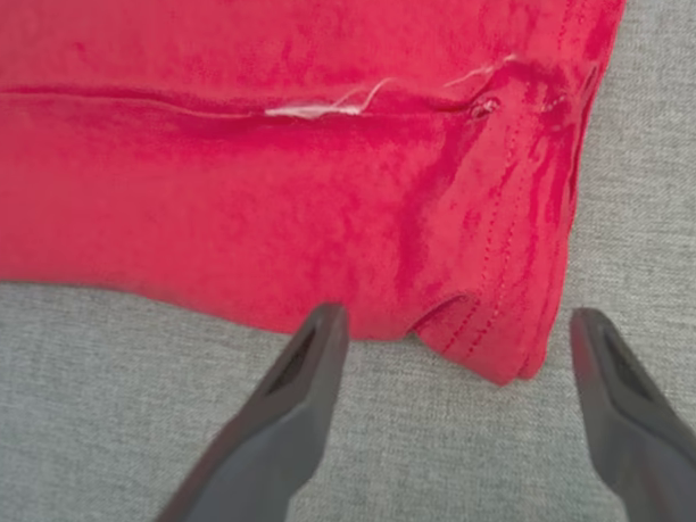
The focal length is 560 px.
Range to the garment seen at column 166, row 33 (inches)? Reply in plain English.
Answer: The estimated depth of the garment seen at column 166, row 33 from the camera is 7.4 inches.
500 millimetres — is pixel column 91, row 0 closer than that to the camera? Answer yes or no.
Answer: Yes
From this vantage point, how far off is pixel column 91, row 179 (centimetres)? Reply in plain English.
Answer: The z-distance from the camera to pixel column 91, row 179 is 18.1 centimetres.
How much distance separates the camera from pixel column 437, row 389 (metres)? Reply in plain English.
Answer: Pixel column 437, row 389 is at a depth of 0.151 metres.
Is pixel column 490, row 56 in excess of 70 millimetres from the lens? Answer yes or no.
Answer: Yes
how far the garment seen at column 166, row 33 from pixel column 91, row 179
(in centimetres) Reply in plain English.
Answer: The actual distance between the garment seen at column 166, row 33 and pixel column 91, row 179 is close to 5.2 centimetres.
